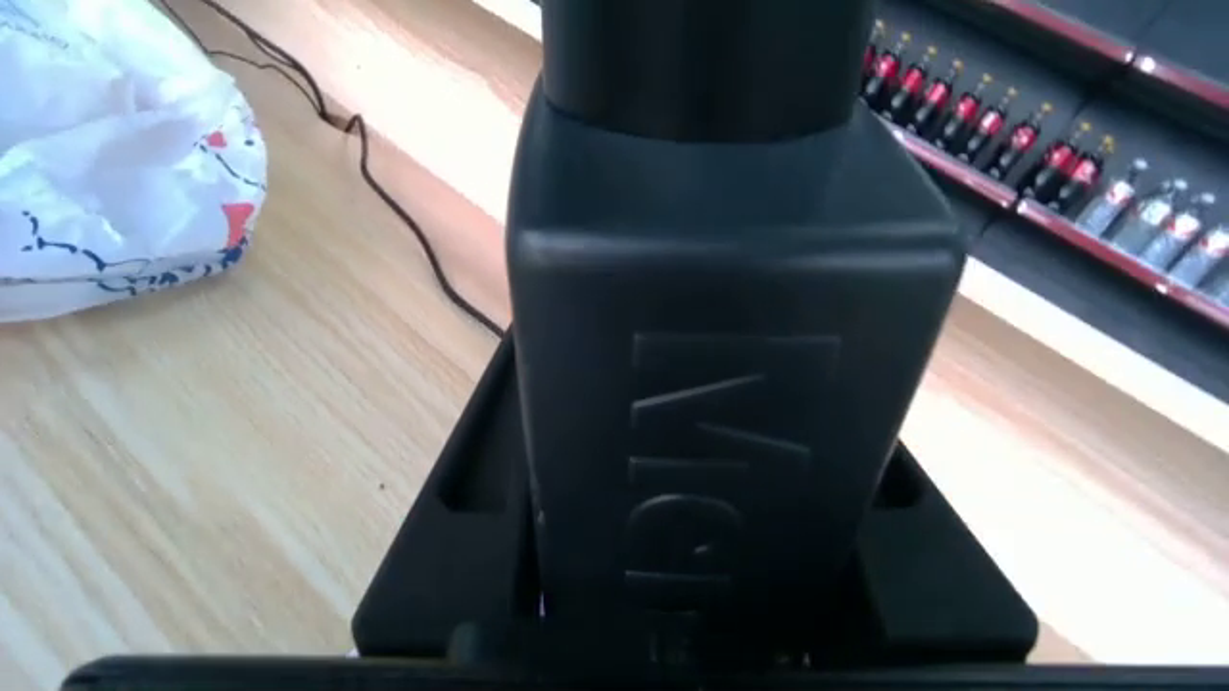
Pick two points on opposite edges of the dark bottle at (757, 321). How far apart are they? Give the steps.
Actual size ≈ 3.6 cm
Endpoints: (515, 321), (943, 321)
Apparent size = 943 - 515 = 428 px
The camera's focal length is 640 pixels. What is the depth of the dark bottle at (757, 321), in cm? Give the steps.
Depth = focal length · actual size / apparent size = 640 · 3.6 / 428 = 5.4 cm
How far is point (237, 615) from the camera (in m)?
0.18
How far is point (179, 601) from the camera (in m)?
0.17
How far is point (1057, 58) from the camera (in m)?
1.78
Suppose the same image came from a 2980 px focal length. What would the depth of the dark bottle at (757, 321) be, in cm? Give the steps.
Depth = focal length · actual size / apparent size = 2980 · 3.6 / 428 = 25.1 cm
